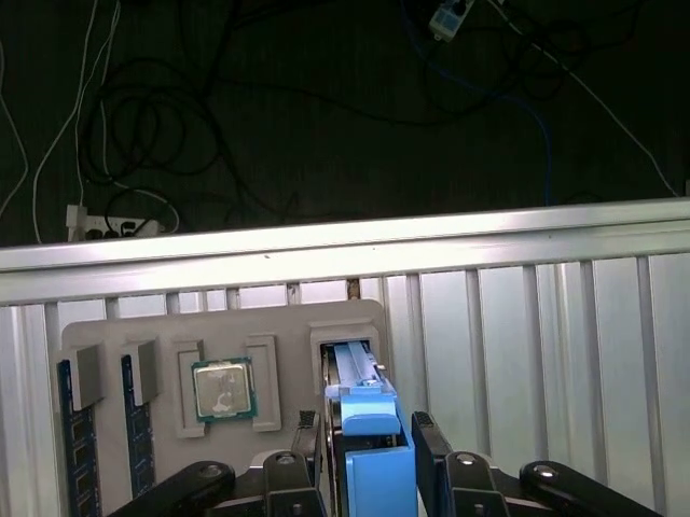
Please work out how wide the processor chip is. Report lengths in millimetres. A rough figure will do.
36 mm.
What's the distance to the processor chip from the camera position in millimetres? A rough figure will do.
261 mm.
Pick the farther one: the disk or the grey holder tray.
The grey holder tray.
